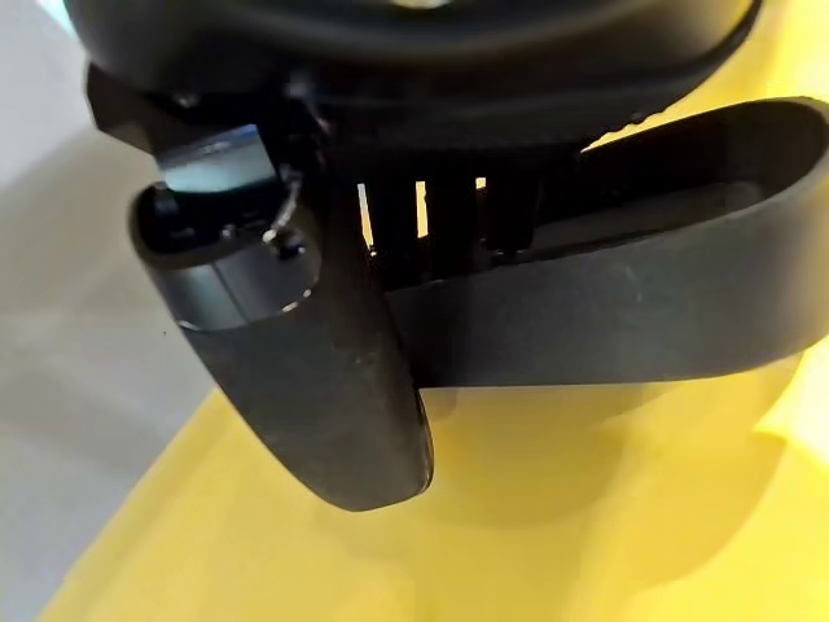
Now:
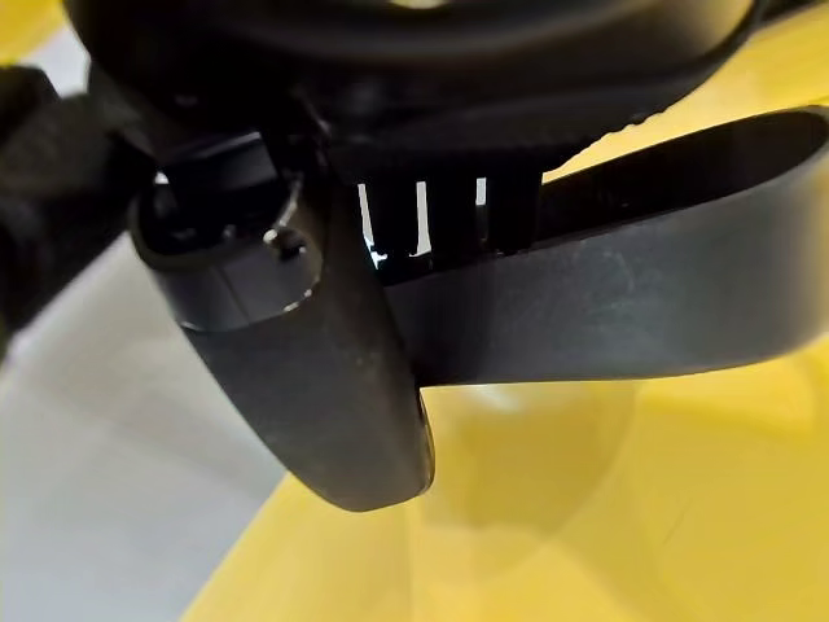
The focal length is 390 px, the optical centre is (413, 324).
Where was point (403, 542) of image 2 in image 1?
hidden
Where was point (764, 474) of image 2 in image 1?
hidden
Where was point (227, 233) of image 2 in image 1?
on the gripper
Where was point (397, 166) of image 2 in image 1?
on the gripper
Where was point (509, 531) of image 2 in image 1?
hidden
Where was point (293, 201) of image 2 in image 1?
on the gripper
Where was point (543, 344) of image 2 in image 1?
moved
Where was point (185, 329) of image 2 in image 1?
on the gripper
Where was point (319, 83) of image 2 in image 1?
on the gripper
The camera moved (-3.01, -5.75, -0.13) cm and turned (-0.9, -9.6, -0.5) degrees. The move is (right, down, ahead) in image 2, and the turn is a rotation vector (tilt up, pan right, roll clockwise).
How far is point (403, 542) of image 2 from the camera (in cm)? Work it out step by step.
In image 1: hidden, so can't triangulate
Estimated depth ≈ 20.8 cm
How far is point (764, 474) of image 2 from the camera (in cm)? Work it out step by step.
In image 1: hidden, so can't triangulate
Estimated depth ≈ 13.1 cm
